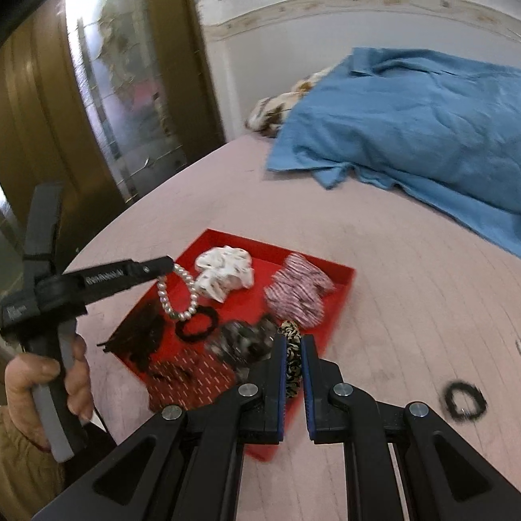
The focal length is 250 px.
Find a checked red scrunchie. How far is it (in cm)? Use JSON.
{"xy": [298, 290], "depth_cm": 27.4}
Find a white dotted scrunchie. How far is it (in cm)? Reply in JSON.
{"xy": [225, 272], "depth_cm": 28.0}
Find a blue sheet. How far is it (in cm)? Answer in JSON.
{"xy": [455, 119], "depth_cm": 33.0}
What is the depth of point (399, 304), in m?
0.288
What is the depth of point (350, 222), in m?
0.403
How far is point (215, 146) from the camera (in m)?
1.051
